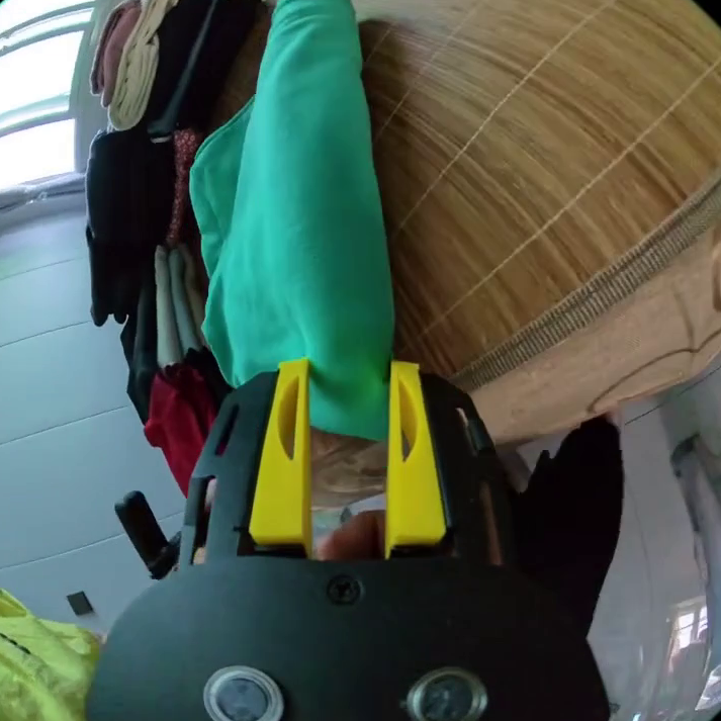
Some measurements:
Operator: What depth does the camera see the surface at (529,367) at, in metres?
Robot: Roughly 0.12 m from the viewpoint.
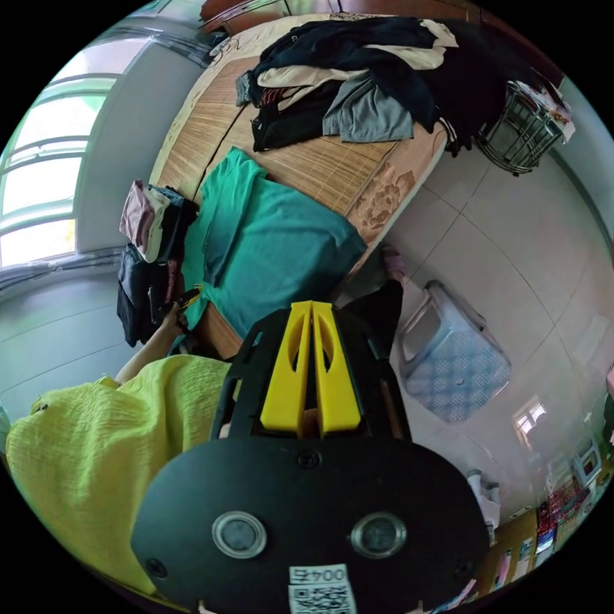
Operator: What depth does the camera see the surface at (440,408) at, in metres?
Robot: Roughly 0.51 m from the viewpoint.
